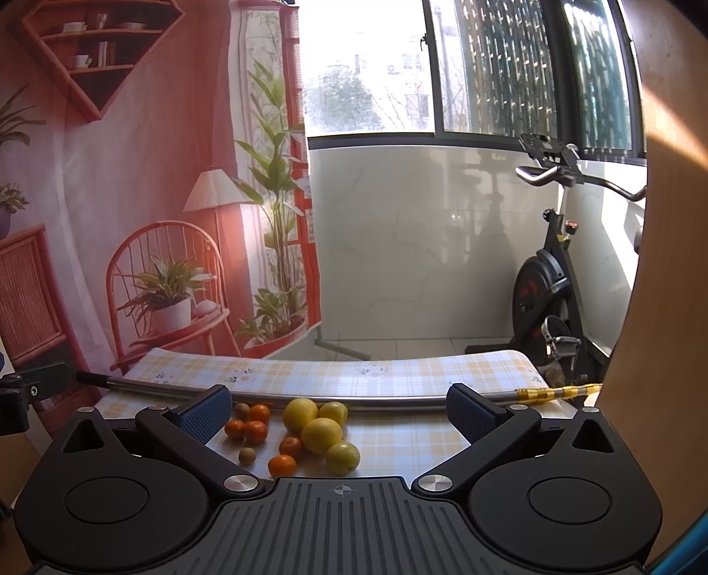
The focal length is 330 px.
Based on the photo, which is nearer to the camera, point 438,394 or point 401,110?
point 438,394

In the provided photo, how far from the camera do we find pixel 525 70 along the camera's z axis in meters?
1.226

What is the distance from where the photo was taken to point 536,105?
1.305m

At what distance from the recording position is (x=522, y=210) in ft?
4.556

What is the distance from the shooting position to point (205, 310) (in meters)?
1.017

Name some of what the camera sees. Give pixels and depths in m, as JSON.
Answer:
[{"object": "lemons", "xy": [321, 436], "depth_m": 0.448}, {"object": "mandarins", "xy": [254, 431], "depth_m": 0.482}, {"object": "yellow-green apple-like fruit", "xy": [343, 458], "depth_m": 0.411}]

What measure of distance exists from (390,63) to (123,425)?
5.738 feet

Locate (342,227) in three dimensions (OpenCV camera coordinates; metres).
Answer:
(0.019, -0.383, 1.510)

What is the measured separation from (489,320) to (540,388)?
1.207m

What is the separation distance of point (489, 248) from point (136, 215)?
1484 millimetres

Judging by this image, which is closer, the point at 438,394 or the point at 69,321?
the point at 438,394

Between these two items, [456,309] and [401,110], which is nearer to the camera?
[401,110]

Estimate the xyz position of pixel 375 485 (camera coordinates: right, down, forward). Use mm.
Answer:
(7, 34, 58)

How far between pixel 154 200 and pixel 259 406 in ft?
2.178

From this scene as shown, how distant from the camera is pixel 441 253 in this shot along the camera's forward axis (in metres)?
1.526

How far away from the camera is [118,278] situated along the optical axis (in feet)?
2.480

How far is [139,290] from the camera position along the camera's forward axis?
2.675 ft

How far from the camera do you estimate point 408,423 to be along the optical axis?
51.1cm
